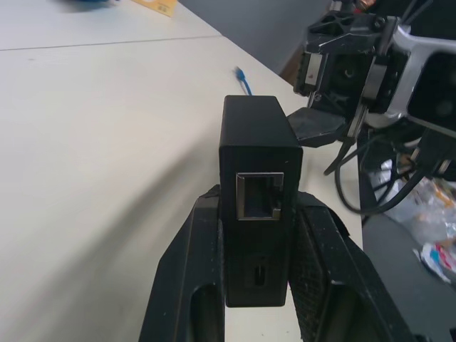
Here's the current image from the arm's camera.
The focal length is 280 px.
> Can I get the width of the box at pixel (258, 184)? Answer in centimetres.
2
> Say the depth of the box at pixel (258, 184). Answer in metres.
0.07
